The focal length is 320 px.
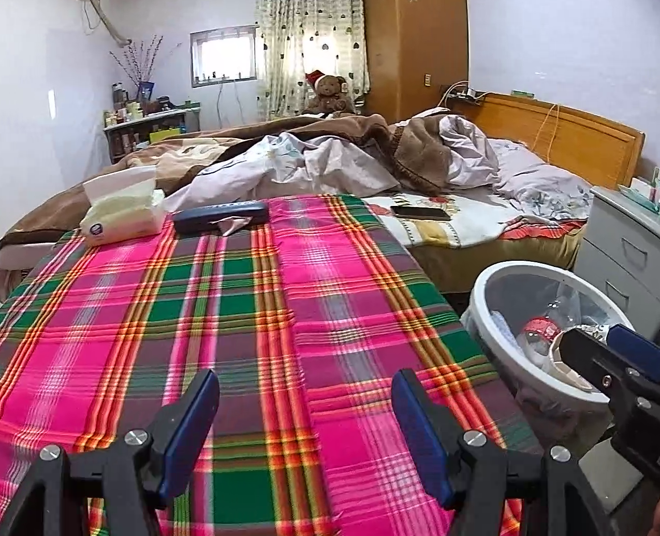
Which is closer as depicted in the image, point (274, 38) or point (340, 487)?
point (340, 487)

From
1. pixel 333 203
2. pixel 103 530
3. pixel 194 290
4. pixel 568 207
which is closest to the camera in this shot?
pixel 103 530

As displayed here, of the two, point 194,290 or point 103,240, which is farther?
point 103,240

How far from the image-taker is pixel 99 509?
0.111 metres

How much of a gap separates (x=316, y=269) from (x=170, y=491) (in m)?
0.310

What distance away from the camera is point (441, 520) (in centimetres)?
13.1

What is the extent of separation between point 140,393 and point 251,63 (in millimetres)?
2857

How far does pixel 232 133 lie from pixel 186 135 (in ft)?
1.261

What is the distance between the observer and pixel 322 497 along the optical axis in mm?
146

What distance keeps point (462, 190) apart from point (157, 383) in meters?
1.127

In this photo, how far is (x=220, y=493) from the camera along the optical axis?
143 mm

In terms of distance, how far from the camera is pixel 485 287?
0.334 m

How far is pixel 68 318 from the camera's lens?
265 mm

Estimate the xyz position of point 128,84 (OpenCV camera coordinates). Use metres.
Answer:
(-1.682, -1.643, 2.009)

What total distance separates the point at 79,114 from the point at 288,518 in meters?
2.469

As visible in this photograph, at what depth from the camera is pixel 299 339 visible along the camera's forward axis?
263 millimetres

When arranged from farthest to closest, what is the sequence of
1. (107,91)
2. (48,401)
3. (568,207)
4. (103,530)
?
1. (107,91)
2. (568,207)
3. (48,401)
4. (103,530)

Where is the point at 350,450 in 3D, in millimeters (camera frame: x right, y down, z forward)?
(15, 112, 174)

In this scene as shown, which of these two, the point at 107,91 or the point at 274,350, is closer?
the point at 274,350

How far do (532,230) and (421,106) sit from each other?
1.486m

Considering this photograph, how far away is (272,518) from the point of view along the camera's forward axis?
0.132 meters

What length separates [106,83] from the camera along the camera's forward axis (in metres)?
1.766

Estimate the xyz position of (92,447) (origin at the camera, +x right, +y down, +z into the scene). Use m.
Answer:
(-0.162, 0.122, 0.148)
